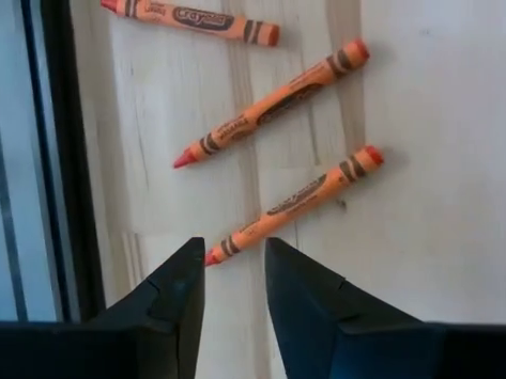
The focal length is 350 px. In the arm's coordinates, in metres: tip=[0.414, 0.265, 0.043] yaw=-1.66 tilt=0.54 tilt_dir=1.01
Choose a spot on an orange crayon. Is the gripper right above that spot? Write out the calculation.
Orange crayon: pixel (346, 62)
Going straight down, the gripper lands at: (274, 233)
Offset right in the picture ~ 0.025 m
Offset up in the picture ~ 0.064 m
Picture right, in the arm's axes = (cos(yaw), sin(yaw)) = (cos(-1.66), sin(-1.66)) = (-0.089, -0.996)
Picture up, in the arm's axes = (-sin(yaw), cos(yaw)) = (0.996, -0.089)
Move = offset right * picture right + offset up * picture up = 0.025 * (-0.089, -0.996) + 0.064 * (0.996, -0.089) = (0.062, -0.031) m
Goal = tip + move = (0.414, 0.265) + (0.062, -0.031) = (0.476, 0.234) m
Length of the move = sqrt(0.062**2 + (-0.031)**2) = 0.069 m
Lined up (within 0.02 m)? 0.069 >= 0.02, so no
